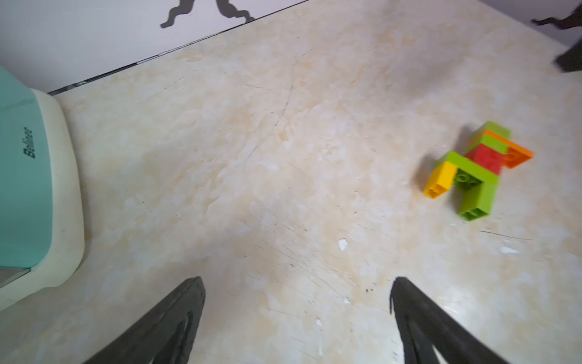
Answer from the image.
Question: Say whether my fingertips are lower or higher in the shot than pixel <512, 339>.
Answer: In the shot, the fingertips appear higher than pixel <512, 339>.

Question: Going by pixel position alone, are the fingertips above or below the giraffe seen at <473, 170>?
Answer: In the frame, the fingertips are below the giraffe seen at <473, 170>.

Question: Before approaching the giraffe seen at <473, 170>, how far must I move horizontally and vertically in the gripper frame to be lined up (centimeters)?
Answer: Shift 22.6 cm to the right and 2.2 cm down.

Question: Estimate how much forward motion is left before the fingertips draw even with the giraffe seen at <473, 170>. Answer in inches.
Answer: 6.6 in or so.

